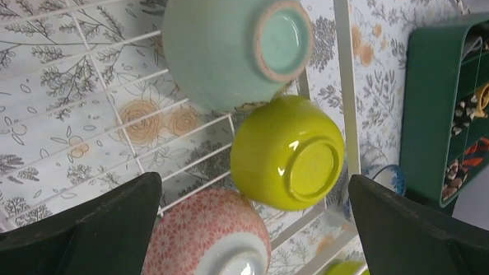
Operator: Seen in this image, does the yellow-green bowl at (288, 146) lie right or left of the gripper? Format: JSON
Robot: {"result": "right"}
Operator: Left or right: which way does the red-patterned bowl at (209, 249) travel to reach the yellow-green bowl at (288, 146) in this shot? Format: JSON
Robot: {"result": "right"}
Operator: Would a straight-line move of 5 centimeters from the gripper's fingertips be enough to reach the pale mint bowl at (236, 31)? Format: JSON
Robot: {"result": false}
